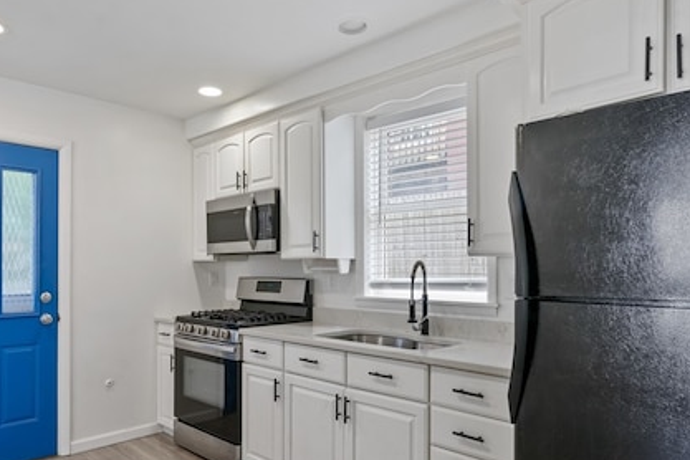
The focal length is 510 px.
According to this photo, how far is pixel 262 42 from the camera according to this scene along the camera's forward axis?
2.77 m

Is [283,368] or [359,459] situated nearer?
[359,459]

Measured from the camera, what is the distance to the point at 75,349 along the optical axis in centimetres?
333

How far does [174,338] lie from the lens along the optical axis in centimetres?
352

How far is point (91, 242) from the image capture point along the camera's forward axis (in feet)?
11.4

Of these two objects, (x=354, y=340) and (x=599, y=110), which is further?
(x=354, y=340)

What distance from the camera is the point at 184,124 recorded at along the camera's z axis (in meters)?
4.11

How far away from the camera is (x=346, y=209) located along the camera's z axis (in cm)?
325

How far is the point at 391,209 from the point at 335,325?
83cm

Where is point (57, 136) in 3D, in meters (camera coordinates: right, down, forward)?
(-1.92, -0.62, 3.37)

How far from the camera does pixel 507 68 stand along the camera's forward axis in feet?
7.71

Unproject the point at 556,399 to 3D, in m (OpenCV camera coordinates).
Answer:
(0.56, 0.46, 1.37)

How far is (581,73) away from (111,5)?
198cm

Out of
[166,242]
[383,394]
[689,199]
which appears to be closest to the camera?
[689,199]

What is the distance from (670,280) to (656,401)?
11.2 inches

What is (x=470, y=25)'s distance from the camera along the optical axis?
95.6 inches

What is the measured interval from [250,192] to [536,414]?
2550 millimetres

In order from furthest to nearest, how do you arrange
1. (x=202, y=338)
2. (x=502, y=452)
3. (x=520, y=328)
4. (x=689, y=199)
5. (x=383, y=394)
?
1. (x=202, y=338)
2. (x=383, y=394)
3. (x=502, y=452)
4. (x=520, y=328)
5. (x=689, y=199)

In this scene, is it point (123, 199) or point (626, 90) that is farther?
point (123, 199)

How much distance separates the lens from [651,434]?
121 centimetres

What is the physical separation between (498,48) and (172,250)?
108 inches

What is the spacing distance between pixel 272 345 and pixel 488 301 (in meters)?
1.19

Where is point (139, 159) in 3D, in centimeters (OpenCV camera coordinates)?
(-154, -52, 381)
